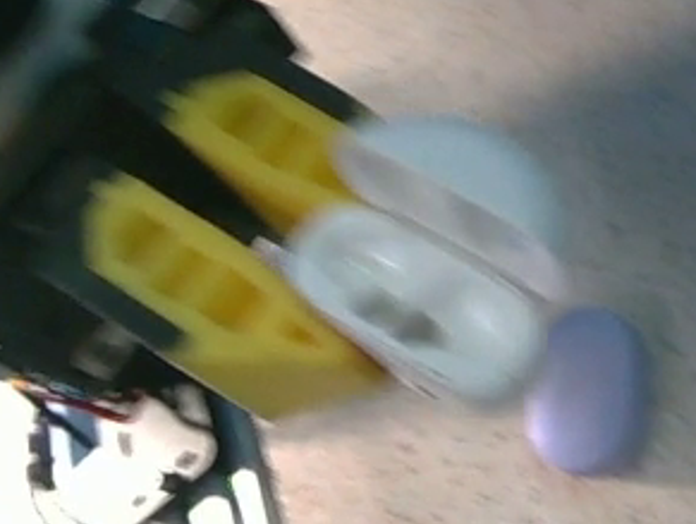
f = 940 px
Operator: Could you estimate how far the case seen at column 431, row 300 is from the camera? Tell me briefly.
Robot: 15.6 cm from the camera.
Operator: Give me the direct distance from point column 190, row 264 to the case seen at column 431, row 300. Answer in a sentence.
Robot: The distance is about 5.4 cm.
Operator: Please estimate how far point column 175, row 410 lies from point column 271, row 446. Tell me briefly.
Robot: Around 6.3 cm.
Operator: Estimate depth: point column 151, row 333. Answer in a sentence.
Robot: I'd estimate 18.2 cm.
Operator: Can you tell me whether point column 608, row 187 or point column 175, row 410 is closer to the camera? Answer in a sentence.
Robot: Pretty sure it's point column 608, row 187.
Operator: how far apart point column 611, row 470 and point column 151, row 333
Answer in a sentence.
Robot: It's about 20.3 cm.
